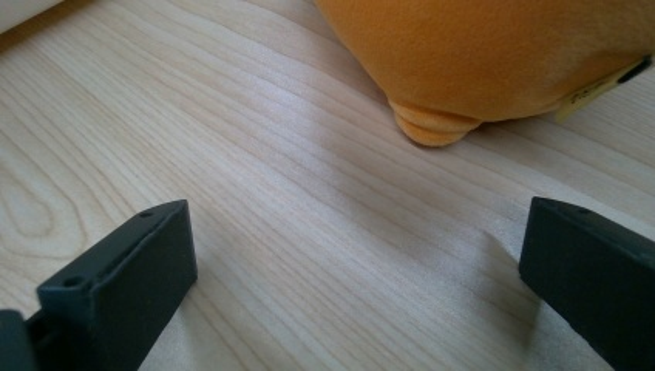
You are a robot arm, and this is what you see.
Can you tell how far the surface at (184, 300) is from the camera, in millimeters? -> Roughly 96 mm from the viewpoint.
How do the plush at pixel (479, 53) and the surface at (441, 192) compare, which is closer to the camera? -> the plush at pixel (479, 53)
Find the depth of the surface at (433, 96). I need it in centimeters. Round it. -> The surface at (433, 96) sits about 9 cm away.
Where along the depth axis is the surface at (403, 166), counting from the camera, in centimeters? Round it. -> Estimated at 11 cm.
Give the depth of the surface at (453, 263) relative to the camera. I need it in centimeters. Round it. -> About 10 cm from the camera.
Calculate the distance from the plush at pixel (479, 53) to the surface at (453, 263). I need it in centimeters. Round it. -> Roughly 6 cm in a straight line.
